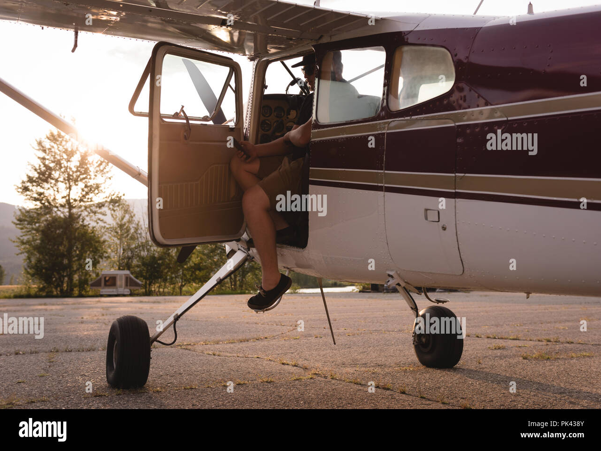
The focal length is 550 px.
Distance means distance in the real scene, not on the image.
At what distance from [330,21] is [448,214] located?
1.76 metres

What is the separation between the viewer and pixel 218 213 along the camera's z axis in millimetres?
4739

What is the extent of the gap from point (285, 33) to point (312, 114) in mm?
767

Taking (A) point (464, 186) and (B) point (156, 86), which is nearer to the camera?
(A) point (464, 186)

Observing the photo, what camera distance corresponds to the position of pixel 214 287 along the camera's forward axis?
17.3 ft

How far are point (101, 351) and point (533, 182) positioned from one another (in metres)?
5.82

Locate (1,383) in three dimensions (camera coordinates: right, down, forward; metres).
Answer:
(-2.72, 1.43, 4.98)

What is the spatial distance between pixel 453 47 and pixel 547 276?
58.1 inches

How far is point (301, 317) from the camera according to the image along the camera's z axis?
11867 mm

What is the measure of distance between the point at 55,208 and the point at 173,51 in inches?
1396

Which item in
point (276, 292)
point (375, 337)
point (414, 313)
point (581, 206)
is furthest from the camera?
point (375, 337)

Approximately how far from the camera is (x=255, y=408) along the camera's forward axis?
13.2 ft

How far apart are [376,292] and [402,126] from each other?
22.5m

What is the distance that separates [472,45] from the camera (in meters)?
3.28

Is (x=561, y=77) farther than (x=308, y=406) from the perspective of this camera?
No

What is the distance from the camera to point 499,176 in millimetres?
3047

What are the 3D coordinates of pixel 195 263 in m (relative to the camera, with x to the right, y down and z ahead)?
(-9.16, 3.33, 47.80)

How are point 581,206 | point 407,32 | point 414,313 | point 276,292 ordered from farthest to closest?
point 414,313 → point 276,292 → point 407,32 → point 581,206

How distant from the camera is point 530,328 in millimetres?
9610

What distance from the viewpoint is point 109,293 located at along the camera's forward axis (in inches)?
1085

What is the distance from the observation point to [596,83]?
109 inches

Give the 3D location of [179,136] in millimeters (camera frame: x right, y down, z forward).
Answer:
(-997, -734, 4513)
